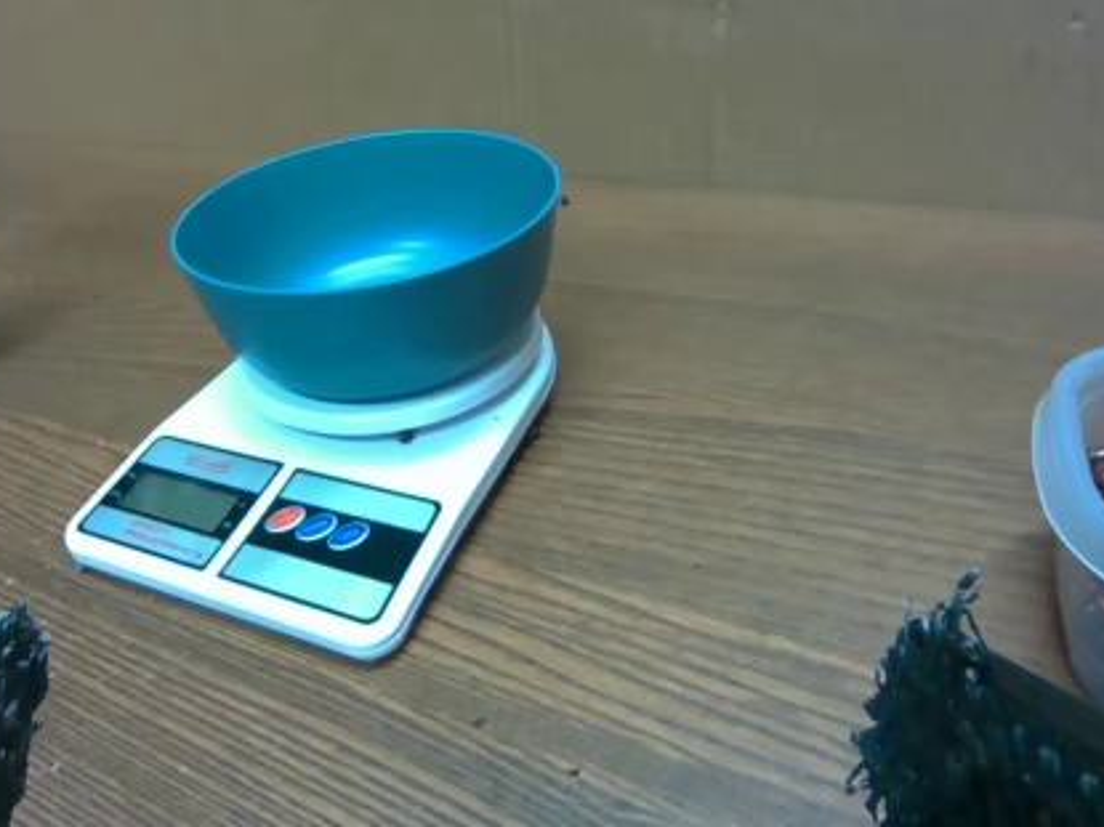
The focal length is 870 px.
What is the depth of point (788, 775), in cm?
24.4
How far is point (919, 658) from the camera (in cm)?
8.8
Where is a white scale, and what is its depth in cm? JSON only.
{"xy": [283, 509], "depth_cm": 33.6}
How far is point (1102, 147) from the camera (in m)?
0.494
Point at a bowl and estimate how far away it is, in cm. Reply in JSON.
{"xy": [360, 253], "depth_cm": 45.3}
